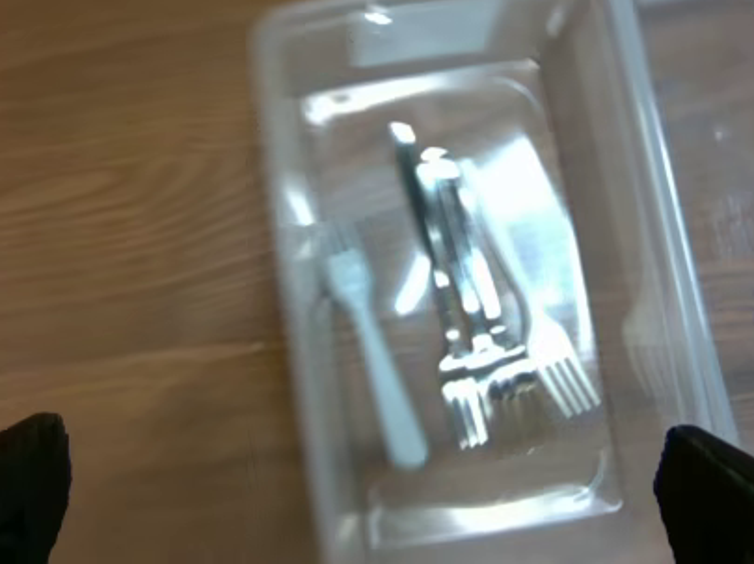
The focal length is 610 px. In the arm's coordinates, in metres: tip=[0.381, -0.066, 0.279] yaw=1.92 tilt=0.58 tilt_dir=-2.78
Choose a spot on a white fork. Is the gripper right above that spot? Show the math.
White fork: pixel (347, 265)
Spot straight below the gripper: (370, 344)
Gap right in the image ≈ -0.014 m
Gap up in the image ≈ 0.049 m
Image right, in the arm's axes = (cos(yaw), sin(yaw)) = (cos(1.92), sin(1.92)) = (-0.342, 0.940)
Image up, in the arm's axes = (-sin(yaw), cos(yaw)) = (-0.940, -0.342)
Move = gap right · image right + gap up · image up = -0.014 · (-0.342, 0.940) + 0.049 · (-0.940, -0.342) = (-0.041, -0.030) m
Goal = tip + move = (0.381, -0.066) + (-0.041, -0.030) = (0.340, -0.096) m
Distance to move = √((-0.041)² + (-0.030)²) = 0.051 m
Lined up (within 0.02 m)? 0.051 ≥ 0.02, so no
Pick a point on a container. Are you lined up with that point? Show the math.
Container: pixel (693, 107)
Spot straight below the gripper: (370, 344)
Gap right in the image ≈ 0.213 m
Gap up in the image ≈ 0.155 m
Image right, in the arm's axes = (cos(yaw), sin(yaw)) = (cos(1.92), sin(1.92)) = (-0.342, 0.940)
Image up, in the arm's axes = (-sin(yaw), cos(yaw)) = (-0.940, -0.342)
Move = gap right · image right + gap up · image up = 0.213 · (-0.342, 0.940) + 0.155 · (-0.940, -0.342) = (-0.219, 0.147) m
Goal = tip + move = (0.381, -0.066) + (-0.219, 0.147) = (0.162, 0.081) m
Distance to move = √((-0.219)² + 0.147²) = 0.264 m
Lined up (within 0.02 m)? 0.264 ≥ 0.02, so no
